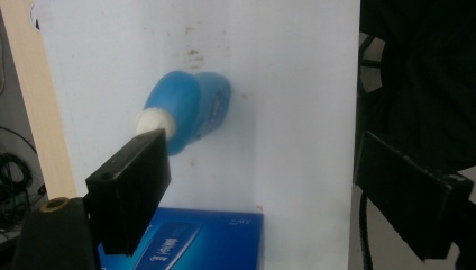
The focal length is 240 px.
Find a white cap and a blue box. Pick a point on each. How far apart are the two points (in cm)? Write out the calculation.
White cap: pixel (156, 119), depth ≈ 20.5 cm
Blue box: pixel (193, 239), depth ≈ 35.5 cm
Offset in the image plane ≈ 16.4 cm
Depth offset = 35.5 - 20.5 = 15.0 cm
Distance = √(offset in the image plane² + depth offset²) = √(16.4² + 15.0²) = 22.2 cm
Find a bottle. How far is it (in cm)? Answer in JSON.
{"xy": [188, 104], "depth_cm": 22.7}
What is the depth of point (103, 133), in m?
0.43
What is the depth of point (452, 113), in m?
0.40
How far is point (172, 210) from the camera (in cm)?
43.3
